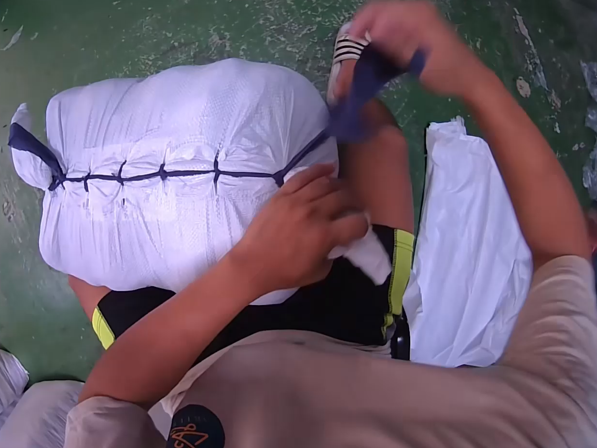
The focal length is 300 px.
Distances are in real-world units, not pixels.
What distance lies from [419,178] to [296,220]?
2.477 ft

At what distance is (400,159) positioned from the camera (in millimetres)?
425

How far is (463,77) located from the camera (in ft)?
0.66

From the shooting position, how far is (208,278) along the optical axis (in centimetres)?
26.2

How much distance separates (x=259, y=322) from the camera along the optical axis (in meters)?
0.99

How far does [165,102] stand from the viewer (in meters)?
0.30

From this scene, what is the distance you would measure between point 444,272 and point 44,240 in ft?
3.47

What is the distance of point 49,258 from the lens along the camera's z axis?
331 millimetres

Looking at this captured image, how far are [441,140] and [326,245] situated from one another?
75.6 cm

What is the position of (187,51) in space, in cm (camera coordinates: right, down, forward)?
(-34.2, -56.3, 78.9)

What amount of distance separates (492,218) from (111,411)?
103.7 centimetres

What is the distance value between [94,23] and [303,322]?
4.586 ft

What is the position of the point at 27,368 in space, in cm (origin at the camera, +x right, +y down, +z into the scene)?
(-167.4, 88.5, 109.3)

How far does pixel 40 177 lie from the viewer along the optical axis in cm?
28.9

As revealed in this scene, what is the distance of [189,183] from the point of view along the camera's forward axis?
1.004 feet

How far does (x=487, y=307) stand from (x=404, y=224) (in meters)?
0.76

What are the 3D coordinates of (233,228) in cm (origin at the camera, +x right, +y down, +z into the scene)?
(-7.1, 0.5, 31.8)

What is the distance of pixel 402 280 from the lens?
41.3 cm
